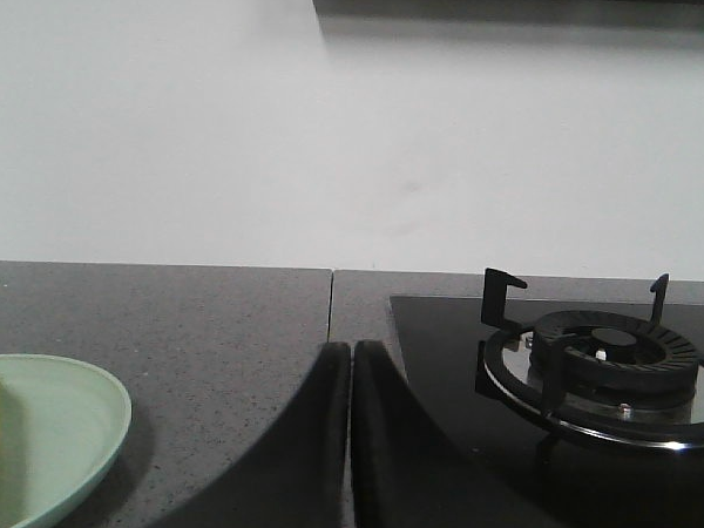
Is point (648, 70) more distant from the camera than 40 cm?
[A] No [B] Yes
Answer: B
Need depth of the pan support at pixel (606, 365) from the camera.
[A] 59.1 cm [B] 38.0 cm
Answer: B
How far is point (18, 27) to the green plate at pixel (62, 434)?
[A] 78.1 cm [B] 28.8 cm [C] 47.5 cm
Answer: C
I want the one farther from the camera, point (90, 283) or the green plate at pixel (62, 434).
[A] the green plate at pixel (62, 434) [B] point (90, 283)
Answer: B
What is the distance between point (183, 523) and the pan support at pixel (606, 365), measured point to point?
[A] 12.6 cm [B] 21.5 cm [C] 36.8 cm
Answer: C
